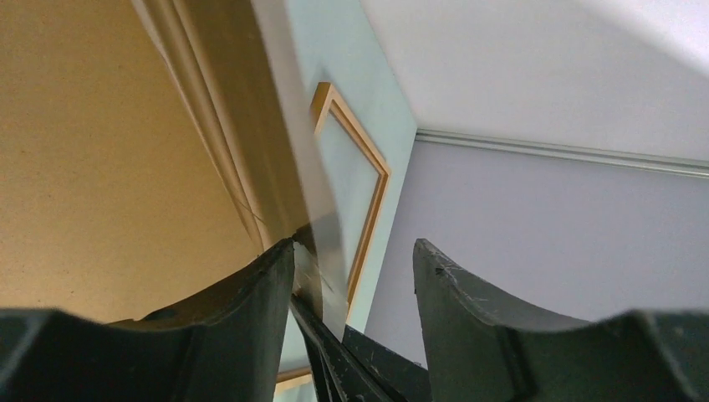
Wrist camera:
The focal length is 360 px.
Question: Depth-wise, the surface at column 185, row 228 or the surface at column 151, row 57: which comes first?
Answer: the surface at column 151, row 57

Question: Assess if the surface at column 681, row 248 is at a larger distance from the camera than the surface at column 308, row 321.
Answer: yep

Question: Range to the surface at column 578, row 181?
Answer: ~872 millimeters

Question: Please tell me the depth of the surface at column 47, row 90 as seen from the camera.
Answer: ~225 millimeters

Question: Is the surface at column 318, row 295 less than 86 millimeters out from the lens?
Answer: nope

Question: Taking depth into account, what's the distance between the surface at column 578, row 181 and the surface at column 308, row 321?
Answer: ~880 millimeters

